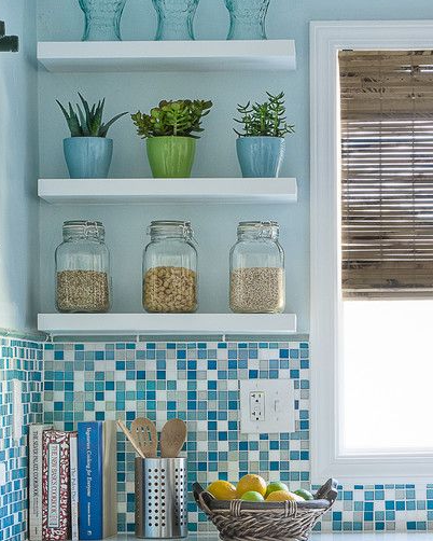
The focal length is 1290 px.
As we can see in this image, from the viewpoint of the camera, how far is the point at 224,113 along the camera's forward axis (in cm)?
353

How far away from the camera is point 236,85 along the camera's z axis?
3.53 m

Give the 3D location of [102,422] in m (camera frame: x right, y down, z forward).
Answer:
(-0.29, 0.39, 3.27)

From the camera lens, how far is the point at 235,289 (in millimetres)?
3308

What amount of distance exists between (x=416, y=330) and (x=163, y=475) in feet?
2.68

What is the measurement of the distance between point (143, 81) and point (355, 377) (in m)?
0.99

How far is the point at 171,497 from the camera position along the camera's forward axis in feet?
10.5

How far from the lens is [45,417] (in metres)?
3.42

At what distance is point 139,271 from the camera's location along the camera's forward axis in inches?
138

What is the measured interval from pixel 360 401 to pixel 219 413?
1.28 ft

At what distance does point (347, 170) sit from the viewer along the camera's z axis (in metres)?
3.50

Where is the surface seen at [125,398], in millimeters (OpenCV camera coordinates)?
(-243, 341, 3427)

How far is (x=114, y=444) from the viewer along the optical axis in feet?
10.9

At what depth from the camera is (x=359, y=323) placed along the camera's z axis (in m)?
3.51

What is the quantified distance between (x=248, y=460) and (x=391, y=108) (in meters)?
1.02

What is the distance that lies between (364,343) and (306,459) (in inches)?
14.2

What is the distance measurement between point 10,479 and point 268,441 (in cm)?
74

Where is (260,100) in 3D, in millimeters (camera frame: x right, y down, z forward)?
(118, -457, 3519)
